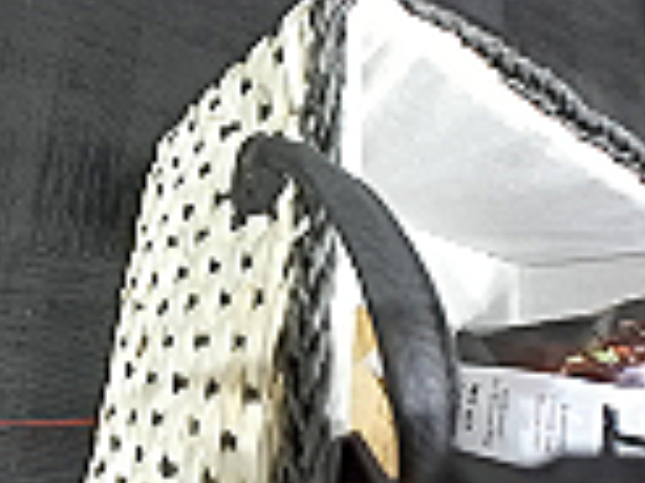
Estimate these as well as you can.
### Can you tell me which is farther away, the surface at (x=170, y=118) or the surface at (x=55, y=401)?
the surface at (x=170, y=118)

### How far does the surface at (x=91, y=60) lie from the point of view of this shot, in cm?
59.3 cm

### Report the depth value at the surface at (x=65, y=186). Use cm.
55.1 cm

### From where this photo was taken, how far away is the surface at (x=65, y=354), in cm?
52.6 cm

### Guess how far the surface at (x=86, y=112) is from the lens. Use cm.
57.9 cm

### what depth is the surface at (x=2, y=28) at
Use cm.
54.2 cm

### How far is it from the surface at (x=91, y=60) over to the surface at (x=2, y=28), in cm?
10.2 cm

